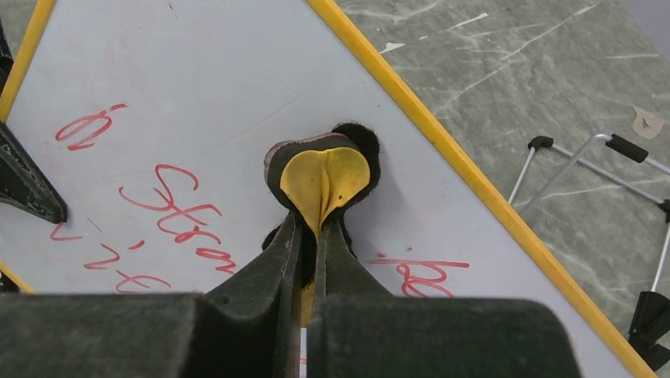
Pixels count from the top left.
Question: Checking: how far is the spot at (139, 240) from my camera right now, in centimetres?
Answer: 20.8 centimetres.

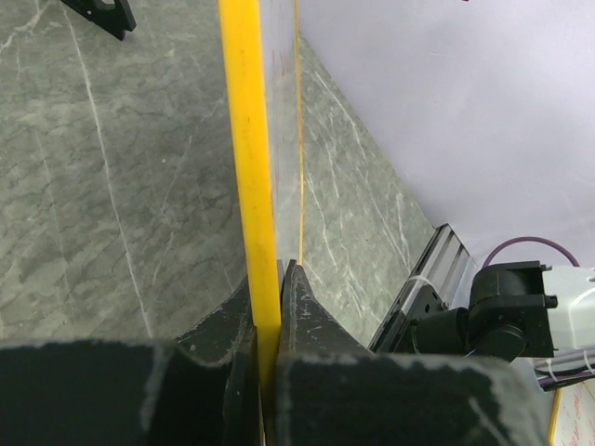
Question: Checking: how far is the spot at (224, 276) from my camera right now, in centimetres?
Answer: 32.2 centimetres.

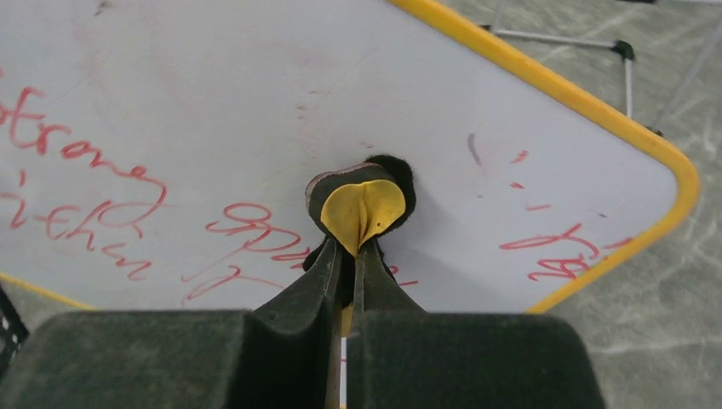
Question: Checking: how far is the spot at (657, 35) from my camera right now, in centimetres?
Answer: 36.9 centimetres.

